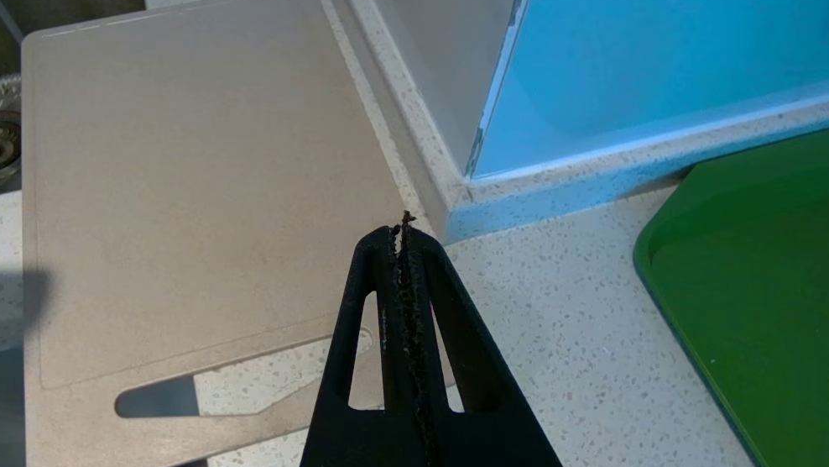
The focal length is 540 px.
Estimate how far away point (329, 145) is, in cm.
39.0
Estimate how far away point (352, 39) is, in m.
0.434
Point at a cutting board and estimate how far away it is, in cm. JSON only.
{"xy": [211, 188], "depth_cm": 37.1}
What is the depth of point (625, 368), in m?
0.314
